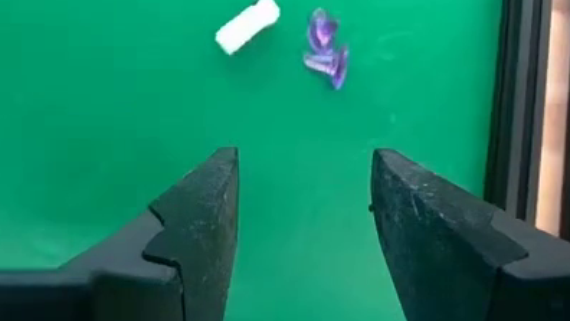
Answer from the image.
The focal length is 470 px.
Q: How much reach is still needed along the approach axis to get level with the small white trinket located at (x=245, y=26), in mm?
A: 131mm.
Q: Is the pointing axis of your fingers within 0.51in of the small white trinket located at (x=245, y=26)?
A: No.
